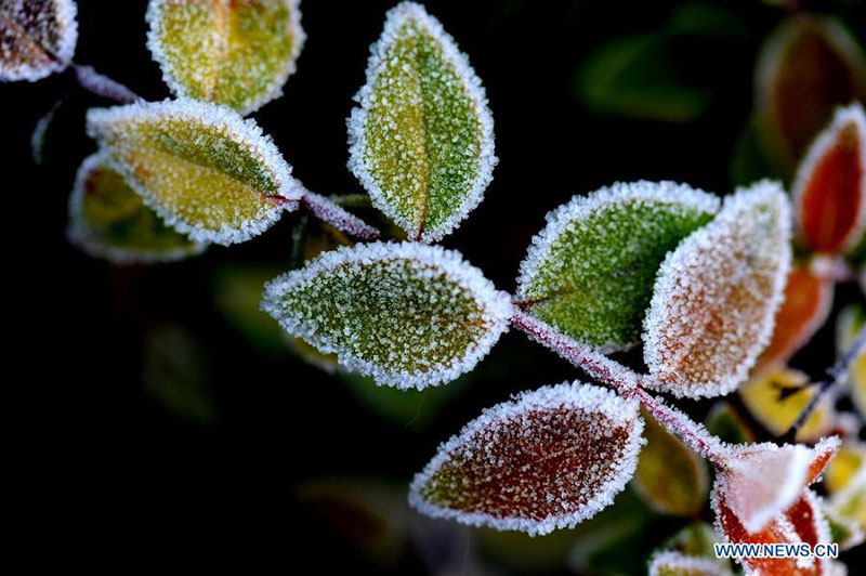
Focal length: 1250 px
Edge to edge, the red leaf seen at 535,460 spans 1.4 centimeters.
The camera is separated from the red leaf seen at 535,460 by 12.8 centimeters.
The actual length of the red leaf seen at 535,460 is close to 2.5 centimeters.
